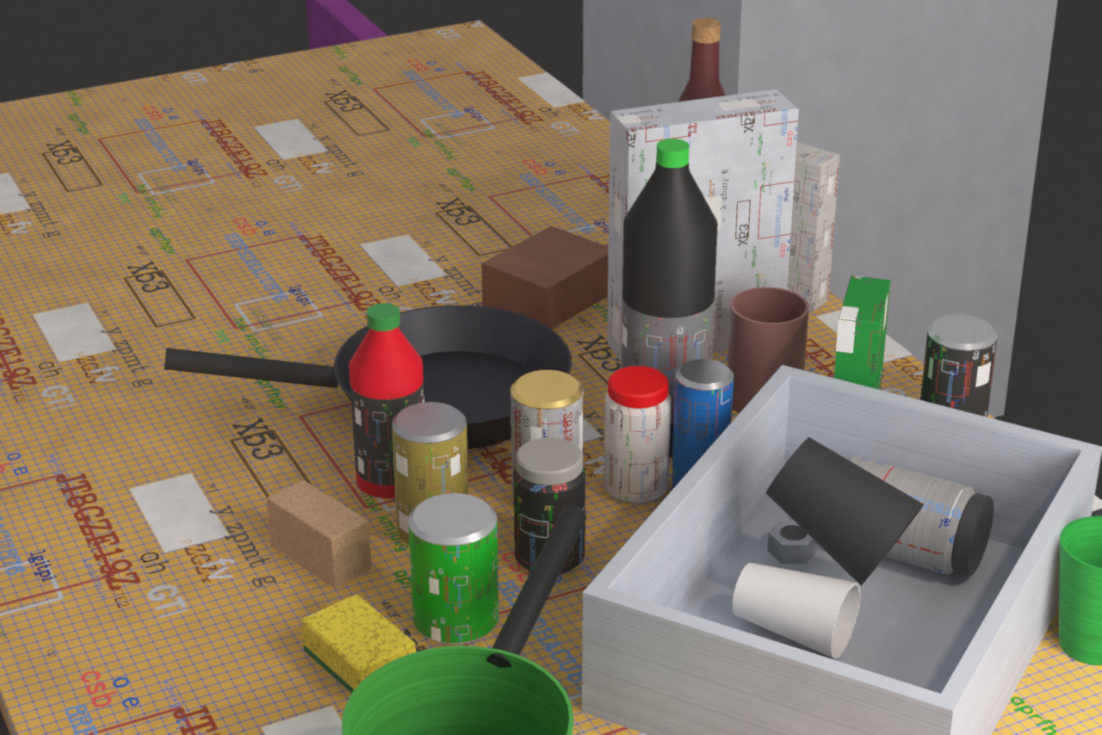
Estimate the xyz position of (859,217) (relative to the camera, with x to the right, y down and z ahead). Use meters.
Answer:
(0.504, -0.245, 3.287)

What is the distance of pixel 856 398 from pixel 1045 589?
26.3 centimetres

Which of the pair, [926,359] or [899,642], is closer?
[899,642]

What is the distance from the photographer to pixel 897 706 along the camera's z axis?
57.73 inches

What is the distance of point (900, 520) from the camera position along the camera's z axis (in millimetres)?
1646

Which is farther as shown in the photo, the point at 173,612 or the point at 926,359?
the point at 926,359

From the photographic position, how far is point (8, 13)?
5.484 metres

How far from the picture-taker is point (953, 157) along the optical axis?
3318 millimetres

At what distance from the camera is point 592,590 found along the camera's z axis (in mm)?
1569

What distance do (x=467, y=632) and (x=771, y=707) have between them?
0.294 meters

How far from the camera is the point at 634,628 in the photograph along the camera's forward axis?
1558 millimetres

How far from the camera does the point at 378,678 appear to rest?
60.05 inches

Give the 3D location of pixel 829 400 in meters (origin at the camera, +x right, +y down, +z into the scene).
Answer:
(0.256, 0.030, 1.846)

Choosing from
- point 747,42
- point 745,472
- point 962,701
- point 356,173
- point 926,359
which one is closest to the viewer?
point 962,701

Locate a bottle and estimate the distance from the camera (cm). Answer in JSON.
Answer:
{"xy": [668, 270], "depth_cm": 185.2}

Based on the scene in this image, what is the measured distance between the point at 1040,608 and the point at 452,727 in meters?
0.497

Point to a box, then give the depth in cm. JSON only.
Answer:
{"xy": [319, 534], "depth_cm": 175.6}

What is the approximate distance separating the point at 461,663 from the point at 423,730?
0.223 ft

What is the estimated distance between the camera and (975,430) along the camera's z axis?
1.785 metres
